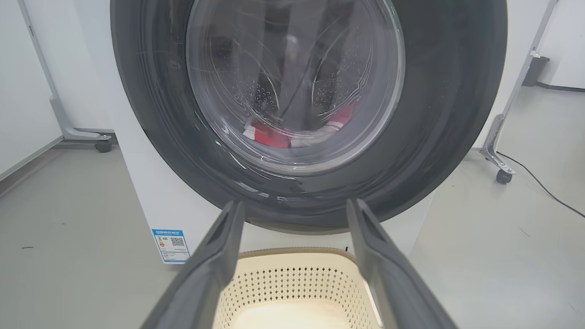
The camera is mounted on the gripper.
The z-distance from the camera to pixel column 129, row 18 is 314 mm.
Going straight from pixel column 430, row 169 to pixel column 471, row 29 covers 178 mm.
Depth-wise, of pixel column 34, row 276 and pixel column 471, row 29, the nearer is pixel column 471, row 29.
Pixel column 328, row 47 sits 402 mm from the camera.
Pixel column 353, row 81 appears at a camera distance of 425 mm.
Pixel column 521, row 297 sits 613 mm from the camera.
